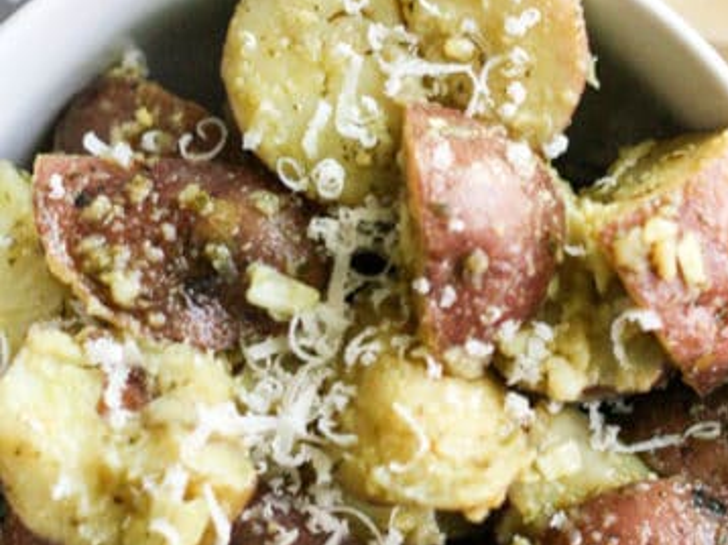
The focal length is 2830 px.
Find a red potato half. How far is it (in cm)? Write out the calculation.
Pixel: (171, 243)
Edges: (35, 216), (324, 273)
Apparent span = √((324 - 35)² + (273 - 216)²) = 295 px
Physical span ≈ 5.0 cm
Distance = focal length × physical span / apparent span = 2830 × 5.0 / 295 = 48.0 cm
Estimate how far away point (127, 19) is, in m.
0.51
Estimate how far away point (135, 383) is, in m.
0.47
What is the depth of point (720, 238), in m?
0.47
